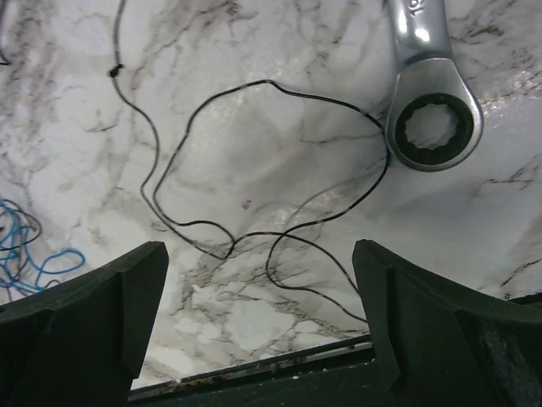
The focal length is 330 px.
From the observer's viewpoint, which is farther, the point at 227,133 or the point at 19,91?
the point at 19,91

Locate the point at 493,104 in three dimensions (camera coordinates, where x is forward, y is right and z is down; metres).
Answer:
(0.131, 0.087, -0.040)

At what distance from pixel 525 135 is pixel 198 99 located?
147 millimetres

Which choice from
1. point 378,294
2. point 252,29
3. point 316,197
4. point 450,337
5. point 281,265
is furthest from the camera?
point 281,265

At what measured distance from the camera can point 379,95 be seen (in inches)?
5.62

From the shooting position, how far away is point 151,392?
0.320m

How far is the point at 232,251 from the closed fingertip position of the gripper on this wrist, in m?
0.063

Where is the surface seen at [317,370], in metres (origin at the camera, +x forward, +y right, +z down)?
(0.230, 0.031, 0.115)

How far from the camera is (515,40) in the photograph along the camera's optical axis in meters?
0.120

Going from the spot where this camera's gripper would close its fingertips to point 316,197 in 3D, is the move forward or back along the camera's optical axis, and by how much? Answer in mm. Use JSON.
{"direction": "forward", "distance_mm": 24}

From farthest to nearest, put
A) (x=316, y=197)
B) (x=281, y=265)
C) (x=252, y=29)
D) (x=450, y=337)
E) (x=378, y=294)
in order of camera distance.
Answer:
1. (x=281, y=265)
2. (x=316, y=197)
3. (x=252, y=29)
4. (x=378, y=294)
5. (x=450, y=337)

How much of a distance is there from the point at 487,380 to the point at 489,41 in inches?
4.70

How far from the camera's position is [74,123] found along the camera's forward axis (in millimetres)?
205

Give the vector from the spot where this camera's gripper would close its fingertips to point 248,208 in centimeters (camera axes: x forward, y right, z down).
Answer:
(4.1, -0.8, -1.8)

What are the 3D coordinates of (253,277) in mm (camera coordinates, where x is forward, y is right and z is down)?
(211, -12, 46)

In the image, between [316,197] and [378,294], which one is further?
[316,197]

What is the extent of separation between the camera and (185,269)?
229mm

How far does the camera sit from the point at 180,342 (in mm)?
268

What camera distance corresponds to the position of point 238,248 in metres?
0.205

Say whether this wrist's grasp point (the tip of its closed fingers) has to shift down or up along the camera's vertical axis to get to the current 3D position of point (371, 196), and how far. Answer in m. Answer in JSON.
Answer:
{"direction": "up", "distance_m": 0.024}

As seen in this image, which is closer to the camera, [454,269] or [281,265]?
[454,269]

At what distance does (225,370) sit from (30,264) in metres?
0.196

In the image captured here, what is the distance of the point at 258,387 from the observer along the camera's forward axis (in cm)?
25.8

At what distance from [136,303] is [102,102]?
0.433ft

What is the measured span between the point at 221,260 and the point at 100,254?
0.350ft

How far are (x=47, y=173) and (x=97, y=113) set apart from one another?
2.92 inches

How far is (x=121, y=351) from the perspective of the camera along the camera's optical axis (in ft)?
0.341
